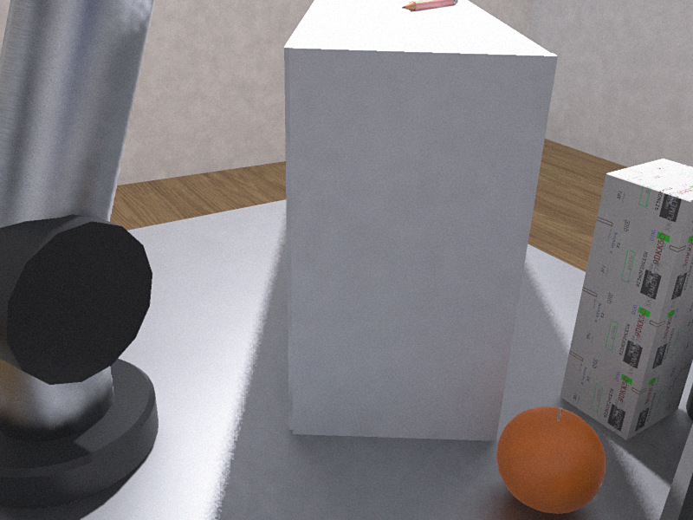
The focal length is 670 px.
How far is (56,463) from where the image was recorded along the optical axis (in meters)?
0.44

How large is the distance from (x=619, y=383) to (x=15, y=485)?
0.44 metres

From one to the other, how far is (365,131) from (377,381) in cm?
19.0

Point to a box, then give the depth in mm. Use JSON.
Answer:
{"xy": [636, 301], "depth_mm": 488}

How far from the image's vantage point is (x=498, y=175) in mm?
426

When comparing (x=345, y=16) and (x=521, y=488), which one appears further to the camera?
(x=345, y=16)

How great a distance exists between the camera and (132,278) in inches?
17.50

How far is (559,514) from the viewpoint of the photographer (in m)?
0.46

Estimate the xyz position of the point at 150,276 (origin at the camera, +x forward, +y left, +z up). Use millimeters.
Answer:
(458, 134, -11)

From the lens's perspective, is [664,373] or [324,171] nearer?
[324,171]

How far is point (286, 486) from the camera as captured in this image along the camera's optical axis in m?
0.47

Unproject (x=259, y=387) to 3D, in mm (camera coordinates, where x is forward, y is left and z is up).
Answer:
(573, 74, -109)

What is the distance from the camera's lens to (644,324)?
1.599 feet

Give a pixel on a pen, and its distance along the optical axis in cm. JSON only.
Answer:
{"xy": [428, 4], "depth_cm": 61.4}

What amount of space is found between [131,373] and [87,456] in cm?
9.3

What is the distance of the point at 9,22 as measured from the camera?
40.2cm

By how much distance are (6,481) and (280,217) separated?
0.54 metres

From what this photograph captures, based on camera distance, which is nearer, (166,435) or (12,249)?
(12,249)

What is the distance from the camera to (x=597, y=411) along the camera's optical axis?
0.54 m
